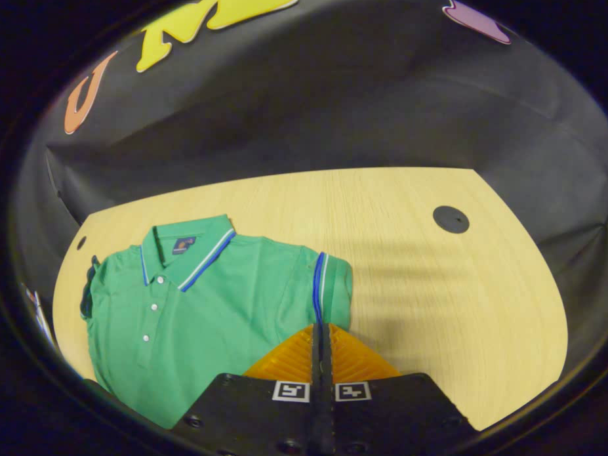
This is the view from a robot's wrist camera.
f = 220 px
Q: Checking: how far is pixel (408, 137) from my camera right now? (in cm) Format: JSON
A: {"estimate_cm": 29.0}
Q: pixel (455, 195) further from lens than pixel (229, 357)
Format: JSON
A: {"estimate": true}
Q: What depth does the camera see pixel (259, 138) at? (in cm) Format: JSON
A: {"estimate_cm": 32.7}
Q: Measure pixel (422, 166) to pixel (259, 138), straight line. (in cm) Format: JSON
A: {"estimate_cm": 29.8}
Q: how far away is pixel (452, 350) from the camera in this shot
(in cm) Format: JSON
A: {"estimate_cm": 12.1}
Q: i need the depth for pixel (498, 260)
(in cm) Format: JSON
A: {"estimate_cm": 16.9}
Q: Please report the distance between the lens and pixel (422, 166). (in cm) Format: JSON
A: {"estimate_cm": 32.9}
